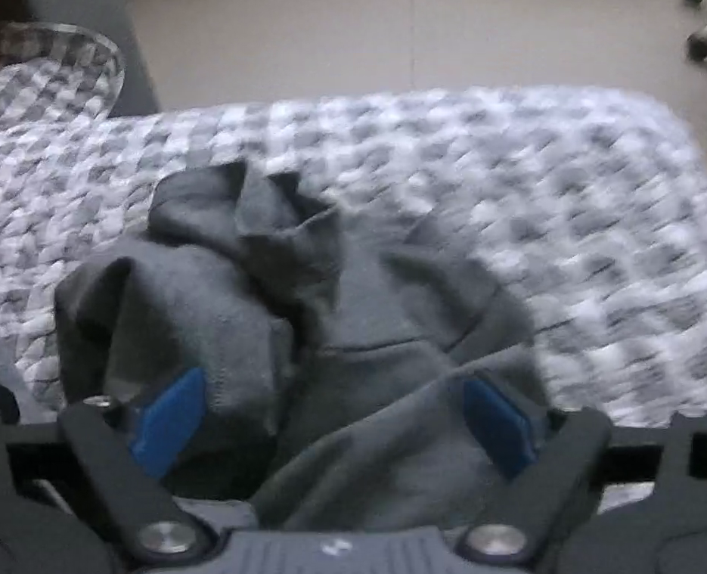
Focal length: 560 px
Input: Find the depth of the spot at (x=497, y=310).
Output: 223mm
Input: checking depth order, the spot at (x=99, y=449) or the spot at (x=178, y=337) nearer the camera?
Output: the spot at (x=99, y=449)
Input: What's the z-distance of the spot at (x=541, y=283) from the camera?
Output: 259mm
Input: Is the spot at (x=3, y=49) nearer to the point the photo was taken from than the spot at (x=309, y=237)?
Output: no
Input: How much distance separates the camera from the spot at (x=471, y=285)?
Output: 227mm
